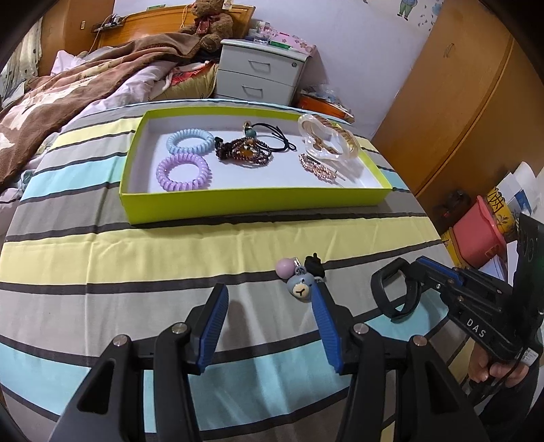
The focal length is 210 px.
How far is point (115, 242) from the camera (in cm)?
12.9
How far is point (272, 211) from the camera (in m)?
0.187
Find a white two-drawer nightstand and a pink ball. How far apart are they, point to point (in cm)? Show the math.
White two-drawer nightstand: at (254, 71), depth ≈ 74.4 cm
Pink ball: at (286, 264), depth ≈ 14.7 cm
Gap in the image plane ≈ 77.2 cm
Depth gap = 74.4 - 14.7 = 59.7 cm
Total distance = √(gap in the image plane² + depth gap²) = √(77.2² + 59.7²) = 97.6 cm
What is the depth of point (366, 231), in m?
0.208
